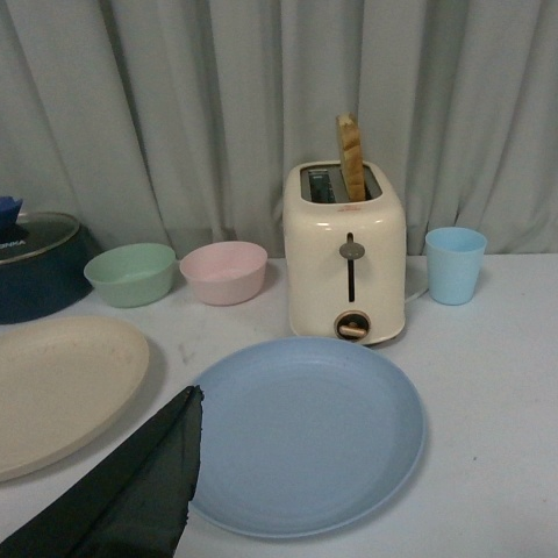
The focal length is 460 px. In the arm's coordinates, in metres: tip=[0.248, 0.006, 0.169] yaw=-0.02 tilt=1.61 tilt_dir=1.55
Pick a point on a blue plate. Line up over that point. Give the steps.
Blue plate: at (301, 433)
Going straight down, the gripper lands: below the picture
Error right in the picture ≈ -0.047 m
Error up in the picture ≈ 0.230 m
Picture right, in the arm's axes = (cos(yaw), sin(yaw)) = (cos(-0.02), sin(-0.02)) = (1.000, -0.020)
Picture up, in the arm's axes = (-sin(yaw), cos(yaw)) = (0.020, 1.000)
Move = error right × picture right + error up × picture up = -0.047 × (1.000, -0.020) + 0.230 × (0.020, 1.000) = (-0.042, 0.231) m
New position = tip + move = (0.248, 0.006) + (-0.042, 0.231) = (0.206, 0.237) m
Length of the move = √((-0.042)² + 0.231²) = 0.235 m
Lined up to begin with (within 0.02 m)? 0.235 ≥ 0.02, so no
